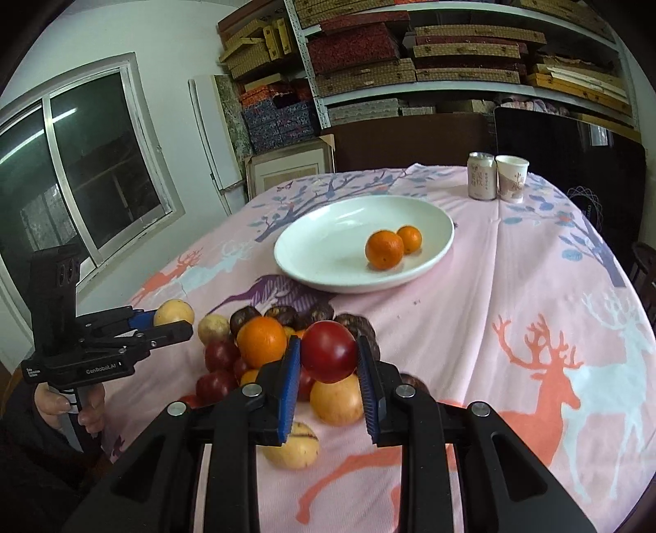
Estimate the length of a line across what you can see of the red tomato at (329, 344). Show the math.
Physical size ~ 3.1 cm
Edges: (329, 320), (329, 383)
Size in the image = 383 - 320 = 63 px
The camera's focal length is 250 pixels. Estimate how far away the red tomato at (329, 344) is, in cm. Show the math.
Distance from the camera = focal length * physical size / size in the image = 250 * 3.1 / 63 = 12.3 cm
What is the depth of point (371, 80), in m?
0.961
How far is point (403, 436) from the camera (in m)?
0.061
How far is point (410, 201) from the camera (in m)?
0.401
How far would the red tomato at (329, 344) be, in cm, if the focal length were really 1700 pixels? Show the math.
Distance from the camera = focal length * physical size / size in the image = 1700 * 3.1 / 63 = 83.7 cm
